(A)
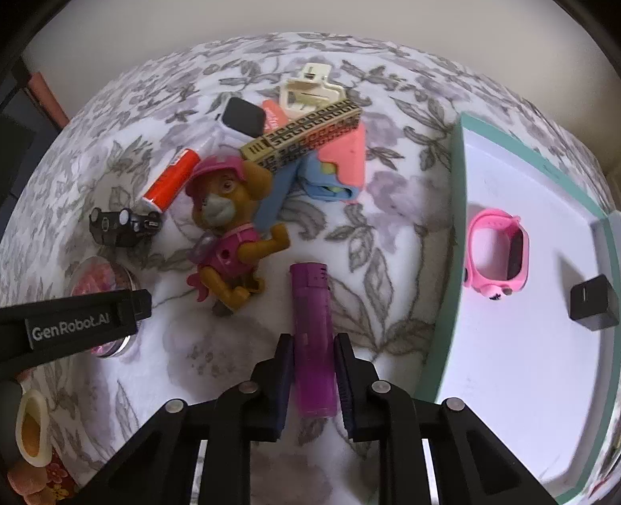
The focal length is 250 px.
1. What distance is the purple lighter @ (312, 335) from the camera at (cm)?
11.5 centimetres.
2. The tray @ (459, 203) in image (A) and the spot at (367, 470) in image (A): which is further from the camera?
The tray @ (459, 203) in image (A).
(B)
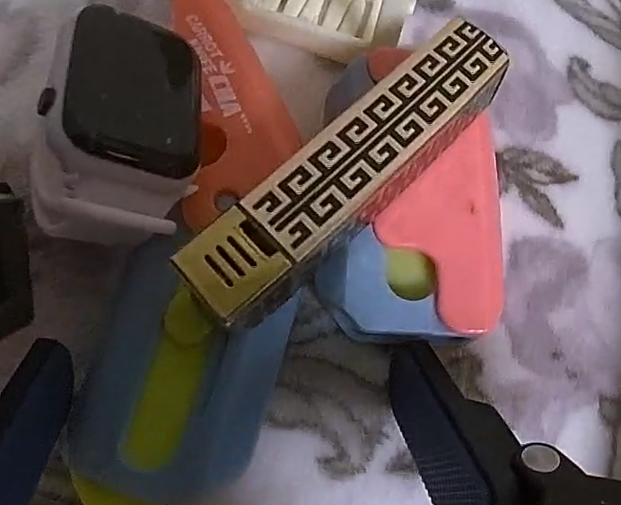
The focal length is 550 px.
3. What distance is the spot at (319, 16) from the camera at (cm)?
14.7 centimetres.
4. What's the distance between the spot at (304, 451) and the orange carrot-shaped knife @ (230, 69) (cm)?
9.0 centimetres.
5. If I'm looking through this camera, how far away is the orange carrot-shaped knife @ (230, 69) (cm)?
12.4 centimetres.
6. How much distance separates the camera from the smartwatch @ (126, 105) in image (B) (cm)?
9.9 centimetres.
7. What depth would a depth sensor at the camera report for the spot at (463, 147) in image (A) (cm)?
13.2 centimetres.
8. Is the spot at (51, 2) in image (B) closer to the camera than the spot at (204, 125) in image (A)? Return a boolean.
True
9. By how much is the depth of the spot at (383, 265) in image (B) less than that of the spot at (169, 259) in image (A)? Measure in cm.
3.3 centimetres.
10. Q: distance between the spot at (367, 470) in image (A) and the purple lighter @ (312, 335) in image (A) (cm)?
8.5 centimetres.
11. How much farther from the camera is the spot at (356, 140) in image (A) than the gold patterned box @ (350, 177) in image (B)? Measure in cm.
5.5 centimetres.
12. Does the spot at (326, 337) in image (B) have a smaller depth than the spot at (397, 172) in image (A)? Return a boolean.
True
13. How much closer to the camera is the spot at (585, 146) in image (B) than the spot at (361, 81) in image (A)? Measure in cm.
7.1 centimetres.
